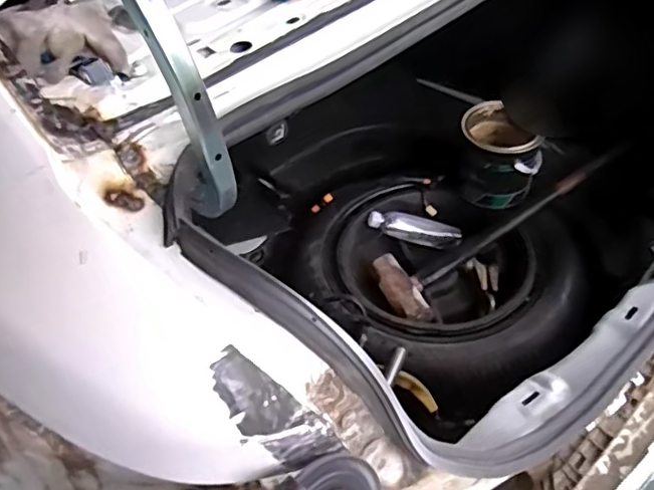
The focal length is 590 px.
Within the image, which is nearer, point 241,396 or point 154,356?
point 241,396

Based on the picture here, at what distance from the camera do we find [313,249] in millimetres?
1195

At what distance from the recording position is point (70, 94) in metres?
0.558

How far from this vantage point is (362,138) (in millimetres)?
1415

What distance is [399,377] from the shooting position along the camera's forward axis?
974 millimetres

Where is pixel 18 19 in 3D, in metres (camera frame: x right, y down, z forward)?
(-0.318, -0.232, 0.611)

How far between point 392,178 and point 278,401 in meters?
0.967

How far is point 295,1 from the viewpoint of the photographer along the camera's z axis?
67.5 cm

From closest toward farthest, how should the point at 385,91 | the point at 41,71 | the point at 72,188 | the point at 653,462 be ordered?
the point at 72,188 → the point at 41,71 → the point at 653,462 → the point at 385,91

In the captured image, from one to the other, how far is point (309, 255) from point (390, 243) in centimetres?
20.8

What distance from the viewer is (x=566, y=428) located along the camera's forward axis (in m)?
0.670

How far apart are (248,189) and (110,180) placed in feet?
2.438

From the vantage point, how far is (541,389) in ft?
2.383

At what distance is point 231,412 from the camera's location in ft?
1.291

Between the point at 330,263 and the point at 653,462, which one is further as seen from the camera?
the point at 330,263

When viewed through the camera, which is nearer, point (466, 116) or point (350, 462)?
point (350, 462)

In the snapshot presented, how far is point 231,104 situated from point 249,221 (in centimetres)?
65.8

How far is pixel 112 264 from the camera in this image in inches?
18.36

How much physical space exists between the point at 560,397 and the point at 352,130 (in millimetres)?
865

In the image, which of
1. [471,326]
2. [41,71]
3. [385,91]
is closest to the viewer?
[41,71]

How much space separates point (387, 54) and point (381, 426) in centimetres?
37.5

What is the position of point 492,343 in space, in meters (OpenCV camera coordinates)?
(0.282, 0.168, 1.010)

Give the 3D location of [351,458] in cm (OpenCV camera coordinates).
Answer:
(1.7, 14.6, 40.7)
